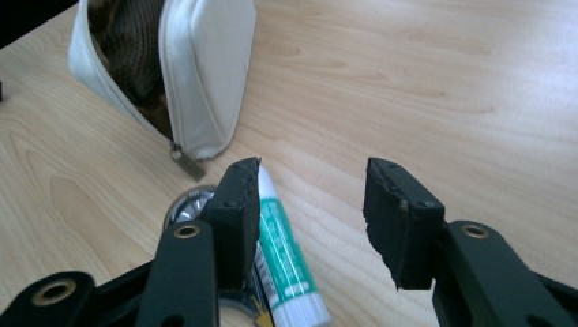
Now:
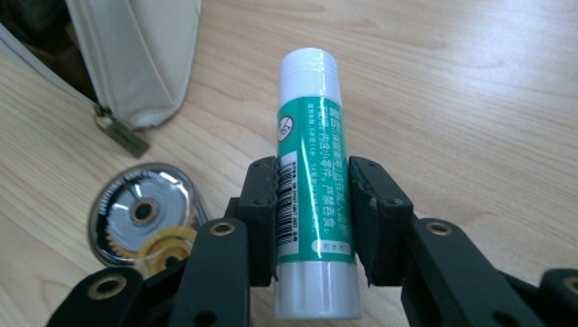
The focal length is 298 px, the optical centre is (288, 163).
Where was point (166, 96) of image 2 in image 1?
[220, 136]
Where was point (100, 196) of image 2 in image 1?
[171, 208]
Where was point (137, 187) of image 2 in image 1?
[197, 202]
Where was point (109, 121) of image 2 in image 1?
[179, 154]
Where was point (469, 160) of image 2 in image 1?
[454, 191]
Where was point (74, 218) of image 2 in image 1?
[152, 223]
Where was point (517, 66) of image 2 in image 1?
[506, 112]
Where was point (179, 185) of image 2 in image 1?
hidden
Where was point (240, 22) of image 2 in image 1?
[278, 77]
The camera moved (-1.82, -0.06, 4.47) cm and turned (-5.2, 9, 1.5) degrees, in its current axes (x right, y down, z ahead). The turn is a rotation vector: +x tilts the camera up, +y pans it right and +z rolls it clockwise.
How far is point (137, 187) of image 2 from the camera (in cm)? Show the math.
Same point in image 1: (197, 202)
Lens distortion: small
Corrected for the turn = (197, 202) rotated by (5.2, -9, -1.5) degrees = (145, 179)
Shift in x = 145 − 137 = 8 px, too small to triangulate
Depth by eye ≈ 13.3 cm
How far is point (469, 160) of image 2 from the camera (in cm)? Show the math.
Same point in image 1: (454, 191)
Lens distortion: small
Corrected for the turn = (454, 191) rotated by (5.2, -9, -1.5) degrees = (397, 159)
Shift in x = 397 − 469 = -72 px
Pixels from centre = 397 − 288 = 109 px
Depth = (focal length × move right − pixels from centre × move ahead) / shift = (298 × (-1.82) − 109 × 4.47) / (-72) = (-542.36 − 487.23) / (-72) = -1029.59 / (-72) = 14.3 cm
